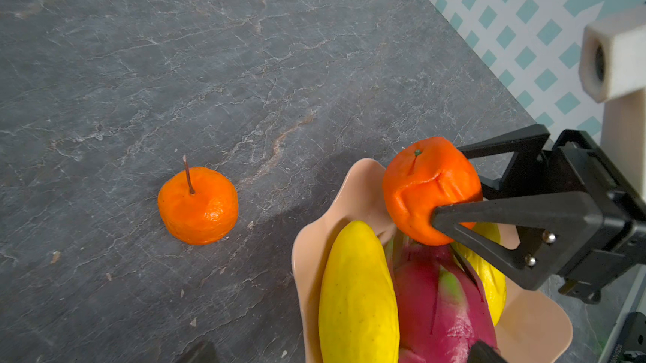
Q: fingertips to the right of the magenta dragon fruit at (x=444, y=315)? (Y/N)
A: N.
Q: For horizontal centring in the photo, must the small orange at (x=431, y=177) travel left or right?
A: Left.
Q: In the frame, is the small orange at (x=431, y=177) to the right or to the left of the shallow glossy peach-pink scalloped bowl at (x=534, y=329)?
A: Left.
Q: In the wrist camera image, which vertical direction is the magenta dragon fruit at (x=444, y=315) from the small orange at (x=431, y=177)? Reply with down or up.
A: Down.
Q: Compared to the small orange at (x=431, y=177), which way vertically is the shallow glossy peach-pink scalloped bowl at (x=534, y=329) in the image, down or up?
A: Down.
